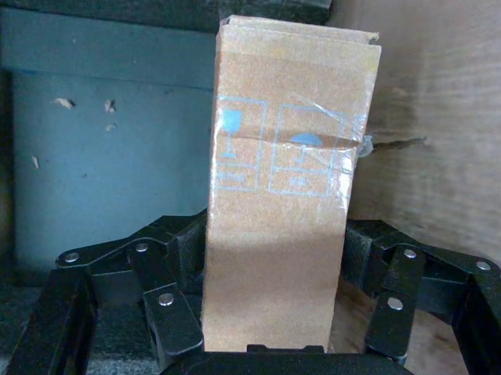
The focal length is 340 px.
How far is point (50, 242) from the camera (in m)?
0.304
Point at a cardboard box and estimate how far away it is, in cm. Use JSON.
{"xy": [282, 225], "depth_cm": 12.5}
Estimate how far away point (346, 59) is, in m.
0.114
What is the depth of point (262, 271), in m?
0.128
